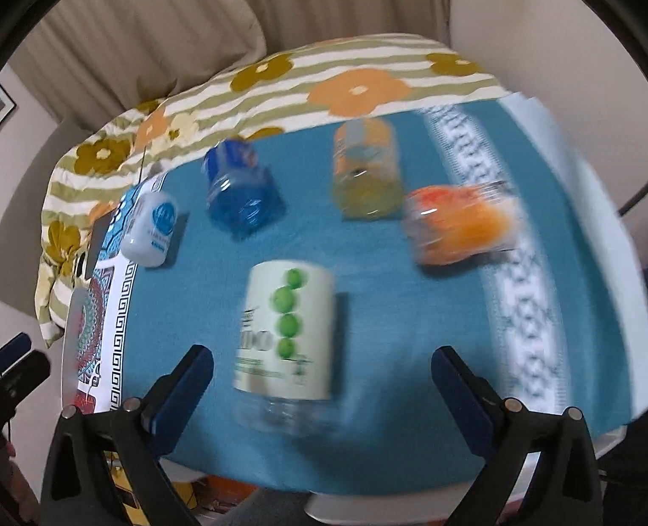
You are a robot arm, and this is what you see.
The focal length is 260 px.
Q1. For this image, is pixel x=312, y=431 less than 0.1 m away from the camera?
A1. No

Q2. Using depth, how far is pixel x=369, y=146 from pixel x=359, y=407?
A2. ~0.198 m

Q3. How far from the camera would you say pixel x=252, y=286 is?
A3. ~0.161 m

